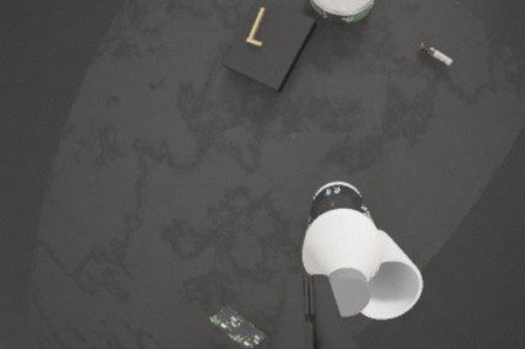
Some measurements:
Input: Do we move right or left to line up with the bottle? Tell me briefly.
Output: Right, that's it.
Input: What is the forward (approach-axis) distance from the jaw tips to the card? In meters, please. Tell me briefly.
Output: Roughly 0.201 meters ahead of the tips.
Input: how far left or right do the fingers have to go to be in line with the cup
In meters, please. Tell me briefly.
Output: For the cup: 0.122 meters right.
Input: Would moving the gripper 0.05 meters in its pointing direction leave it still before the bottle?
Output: yep
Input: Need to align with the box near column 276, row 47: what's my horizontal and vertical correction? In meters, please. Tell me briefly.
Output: 0.024 meters left and 0.071 meters up.
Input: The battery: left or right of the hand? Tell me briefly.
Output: Hmm, right.
